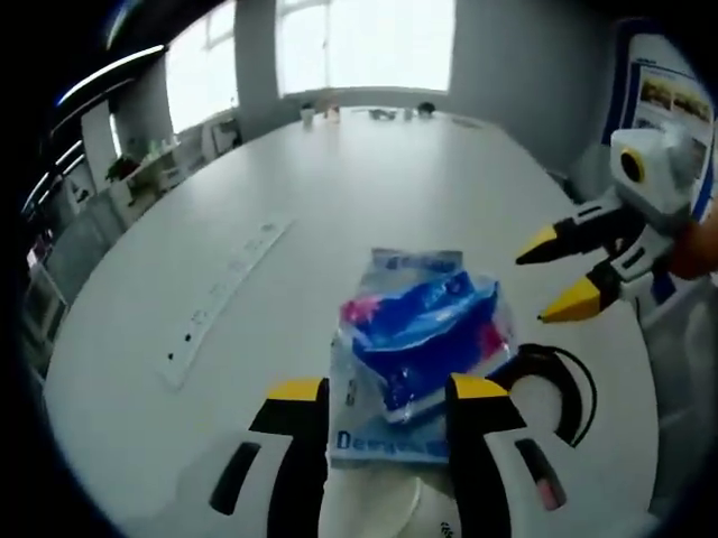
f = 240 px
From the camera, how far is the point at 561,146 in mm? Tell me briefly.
About 1491 millimeters from the camera.
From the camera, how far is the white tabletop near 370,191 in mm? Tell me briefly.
About 407 millimeters from the camera.
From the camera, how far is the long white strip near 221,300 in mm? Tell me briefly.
About 232 millimeters from the camera.
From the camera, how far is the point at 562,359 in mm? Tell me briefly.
About 186 millimeters from the camera.
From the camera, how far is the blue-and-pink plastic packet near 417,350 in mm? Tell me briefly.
About 161 millimeters from the camera.
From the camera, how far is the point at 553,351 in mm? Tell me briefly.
About 190 millimeters from the camera.
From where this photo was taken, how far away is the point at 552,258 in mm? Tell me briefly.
About 173 millimeters.
